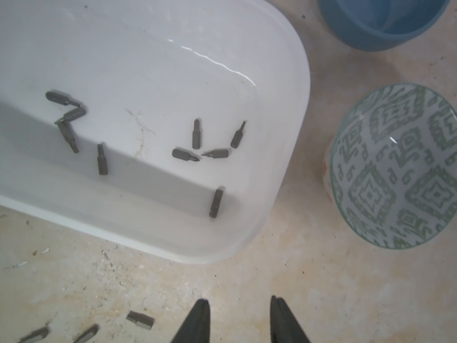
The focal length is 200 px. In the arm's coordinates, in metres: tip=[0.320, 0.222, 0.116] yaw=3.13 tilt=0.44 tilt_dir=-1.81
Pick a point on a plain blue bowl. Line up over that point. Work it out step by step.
Plain blue bowl: pixel (372, 15)
Going straight down, the gripper lands at: (235, 237)
Error right in the image ≈ 0.134 m
Error up in the image ≈ 0.206 m
Image right, in the arm's axes = (cos(yaw), sin(yaw)) = (cos(3.13), sin(3.13)) = (-1.000, 0.012)
Image up, in the arm's axes = (-sin(yaw), cos(yaw)) = (-0.012, -1.000)
Move = error right · image right + error up · image up = 0.134 · (-1.000, 0.012) + 0.206 · (-0.012, -1.000) = (-0.136, -0.204) m
Target = tip + move = (0.320, 0.222) + (-0.136, -0.204) = (0.184, 0.018) m
Distance to move = √((-0.136)² + (-0.204)²) = 0.245 m
Lined up to begin with (within 0.02 m)? 0.245 ≥ 0.02, so no
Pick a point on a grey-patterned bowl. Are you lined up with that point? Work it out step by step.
Grey-patterned bowl: pixel (398, 166)
Going straight down, the gripper lands at: (235, 237)
Error right in the image ≈ 0.158 m
Error up in the image ≈ 0.067 m
Image right, in the arm's axes = (cos(yaw), sin(yaw)) = (cos(3.13), sin(3.13)) = (-1.000, 0.012)
Image up, in the arm's axes = (-sin(yaw), cos(yaw)) = (-0.012, -1.000)
Move = error right · image right + error up · image up = 0.158 · (-1.000, 0.012) + 0.067 · (-0.012, -1.000) = (-0.159, -0.065) m
Target = tip + move = (0.320, 0.222) + (-0.159, -0.065) = (0.161, 0.157) m
Distance to move = √((-0.159)² + (-0.065)²) = 0.172 m
Lined up (within 0.02 m)? 0.172 ≥ 0.02, so no
